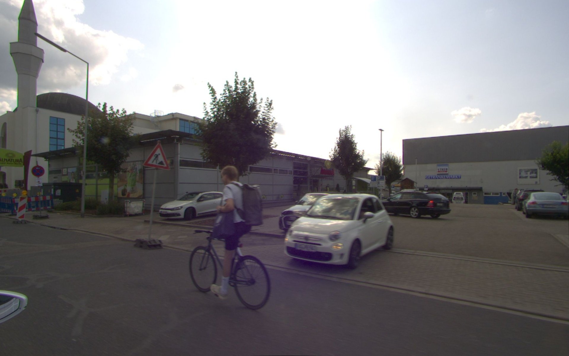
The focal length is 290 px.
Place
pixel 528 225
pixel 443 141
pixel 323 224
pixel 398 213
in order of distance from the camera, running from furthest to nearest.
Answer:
pixel 443 141 → pixel 398 213 → pixel 528 225 → pixel 323 224

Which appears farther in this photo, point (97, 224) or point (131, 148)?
point (131, 148)

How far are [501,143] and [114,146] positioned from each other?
5986cm

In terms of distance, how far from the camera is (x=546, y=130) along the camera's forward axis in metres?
48.5

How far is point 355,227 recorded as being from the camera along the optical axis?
6.16 m

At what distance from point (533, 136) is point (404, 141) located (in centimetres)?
2079

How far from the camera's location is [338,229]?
6007mm

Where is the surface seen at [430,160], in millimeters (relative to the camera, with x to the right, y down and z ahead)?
(28972, -4313, 58063)

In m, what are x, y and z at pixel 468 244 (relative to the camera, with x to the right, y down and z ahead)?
(5.28, 1.69, 8.39)

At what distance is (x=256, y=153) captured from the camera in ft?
44.2

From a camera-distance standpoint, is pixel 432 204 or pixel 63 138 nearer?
pixel 432 204

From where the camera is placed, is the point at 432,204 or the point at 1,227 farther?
the point at 432,204

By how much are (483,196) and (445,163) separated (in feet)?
27.6

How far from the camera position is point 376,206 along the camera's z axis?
728 centimetres

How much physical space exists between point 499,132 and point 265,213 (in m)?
62.4

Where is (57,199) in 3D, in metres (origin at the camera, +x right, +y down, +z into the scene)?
(-16.49, 1.10, 21.05)

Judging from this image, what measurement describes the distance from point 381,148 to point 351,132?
4.51 meters

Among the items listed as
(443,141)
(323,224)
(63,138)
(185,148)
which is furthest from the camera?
(443,141)

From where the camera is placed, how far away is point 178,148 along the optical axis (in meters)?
20.2

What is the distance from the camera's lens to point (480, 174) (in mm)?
53501

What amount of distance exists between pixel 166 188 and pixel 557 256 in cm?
2034

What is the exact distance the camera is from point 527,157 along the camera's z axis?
4978cm

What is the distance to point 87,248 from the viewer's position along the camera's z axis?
7784 mm
